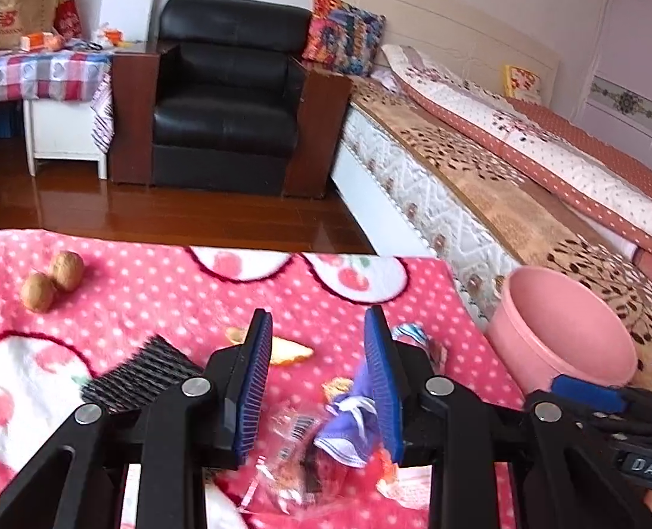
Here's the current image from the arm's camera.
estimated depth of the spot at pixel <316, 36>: 5 feet
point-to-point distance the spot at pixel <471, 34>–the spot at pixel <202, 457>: 8 feet
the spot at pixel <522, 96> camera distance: 6 feet
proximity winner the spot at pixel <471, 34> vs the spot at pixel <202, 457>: the spot at pixel <202, 457>
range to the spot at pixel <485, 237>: 2 feet
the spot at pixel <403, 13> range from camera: 5 feet
